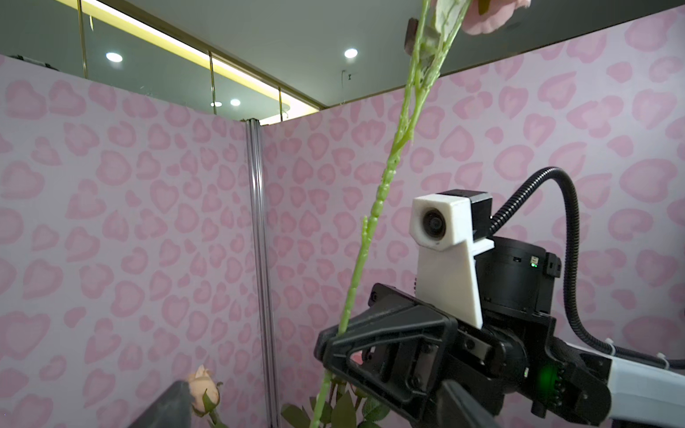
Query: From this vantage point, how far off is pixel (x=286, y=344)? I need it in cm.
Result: Close to 94.1 cm.
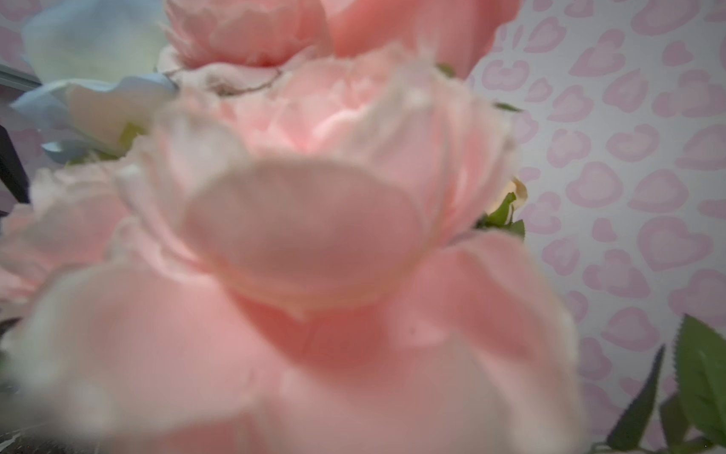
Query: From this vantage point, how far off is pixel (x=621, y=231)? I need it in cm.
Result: Close to 48.1 cm.
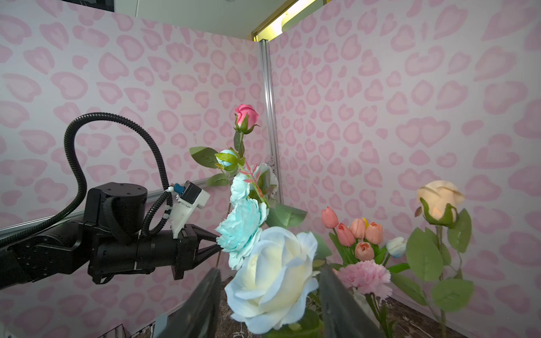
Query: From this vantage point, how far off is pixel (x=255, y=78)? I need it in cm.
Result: Close to 90.1 cm.
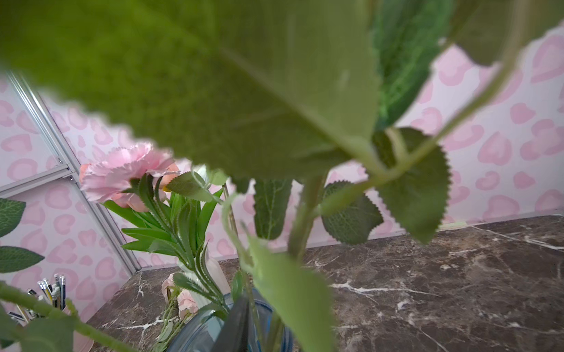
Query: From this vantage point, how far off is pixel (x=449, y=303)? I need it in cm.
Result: Close to 36.2 cm.
